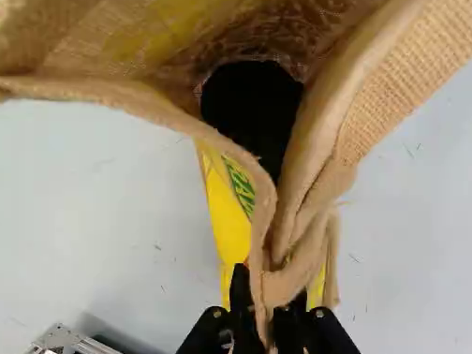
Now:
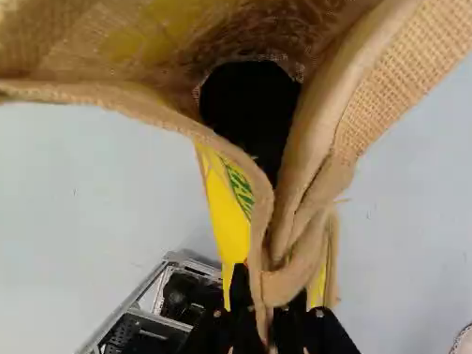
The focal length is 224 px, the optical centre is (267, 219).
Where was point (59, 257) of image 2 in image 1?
out of view
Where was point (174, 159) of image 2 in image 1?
[91, 190]
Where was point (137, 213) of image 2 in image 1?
[23, 253]
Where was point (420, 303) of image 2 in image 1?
out of view
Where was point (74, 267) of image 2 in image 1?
out of view
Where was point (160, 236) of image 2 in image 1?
[54, 291]
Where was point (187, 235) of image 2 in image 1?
[96, 297]
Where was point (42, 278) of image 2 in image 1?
out of view
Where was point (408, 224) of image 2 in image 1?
[401, 334]
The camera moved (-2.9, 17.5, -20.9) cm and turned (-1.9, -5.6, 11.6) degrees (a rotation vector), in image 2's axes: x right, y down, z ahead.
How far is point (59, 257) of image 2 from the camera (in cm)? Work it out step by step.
Match in image 1: out of view, so can't triangulate
Estimated depth ≈ 77.0 cm
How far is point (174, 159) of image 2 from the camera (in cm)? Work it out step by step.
Match in image 1: (91, 190)
Lens distortion: small
Without the rotation = (91, 190) rotated by (1.9, 5.6, -11.6) degrees = (121, 216)
Parallax in y = 216 − 159 = 57 px
Pixels from centre = 216 − 219 = -3 px
Depth = (focal length × move down − pixels from centre × move ahead) / parallax = (224 × 17.5 − (-3) × (-20.9)) / 57 = (3920 − 62.7) / 57 = 3857.3 / 57 = 67.7 cm
